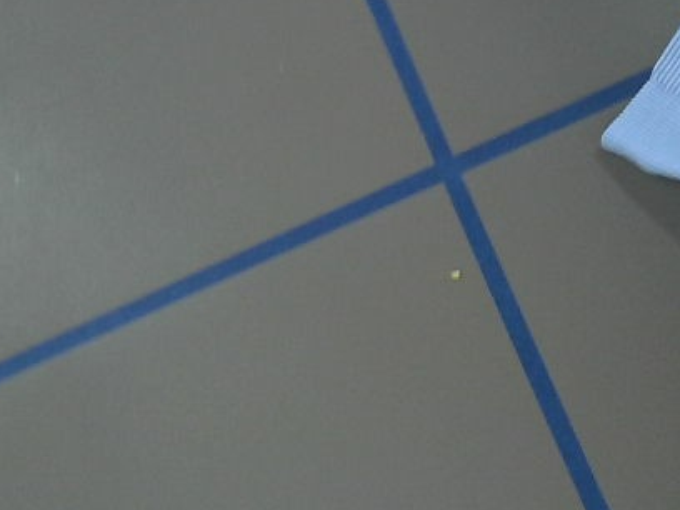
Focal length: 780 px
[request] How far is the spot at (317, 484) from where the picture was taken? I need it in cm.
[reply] ~38.3 cm
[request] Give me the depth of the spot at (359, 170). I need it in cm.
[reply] ~39.7 cm
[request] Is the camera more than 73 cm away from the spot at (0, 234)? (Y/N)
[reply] N
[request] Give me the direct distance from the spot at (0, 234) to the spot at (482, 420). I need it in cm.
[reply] ~27.7 cm
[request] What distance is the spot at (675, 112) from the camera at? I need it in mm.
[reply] ~362 mm
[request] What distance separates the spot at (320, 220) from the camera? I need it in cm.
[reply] ~39.8 cm
